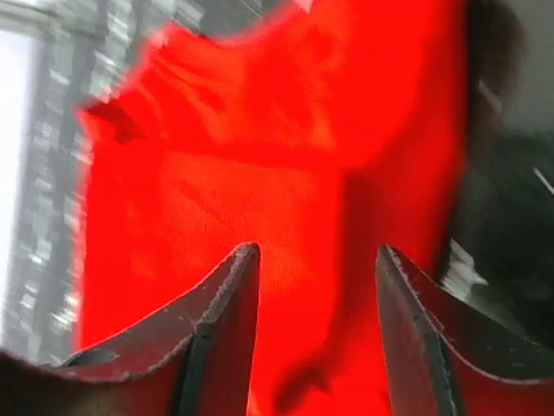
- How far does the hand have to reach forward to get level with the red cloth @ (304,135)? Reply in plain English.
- That'd be 56 millimetres.
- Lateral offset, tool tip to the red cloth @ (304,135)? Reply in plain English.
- Just about 5 millimetres left.
